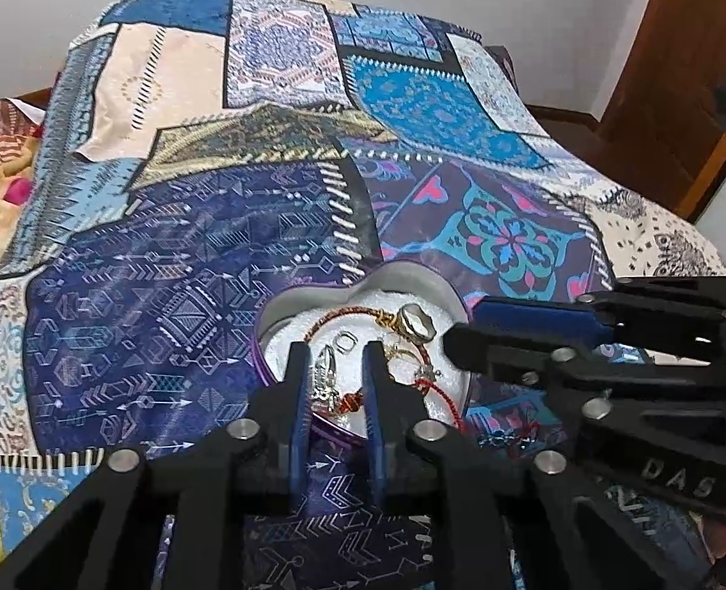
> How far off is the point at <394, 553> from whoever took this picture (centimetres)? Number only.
13.8
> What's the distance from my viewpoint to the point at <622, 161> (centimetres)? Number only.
170.3
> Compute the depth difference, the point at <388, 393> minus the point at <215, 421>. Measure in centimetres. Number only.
-6.3
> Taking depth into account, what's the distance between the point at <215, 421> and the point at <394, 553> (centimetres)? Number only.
9.7
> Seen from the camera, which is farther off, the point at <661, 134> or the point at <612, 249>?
point at <661, 134>
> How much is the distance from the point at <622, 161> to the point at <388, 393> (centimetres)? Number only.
225.1
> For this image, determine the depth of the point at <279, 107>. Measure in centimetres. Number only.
38.5
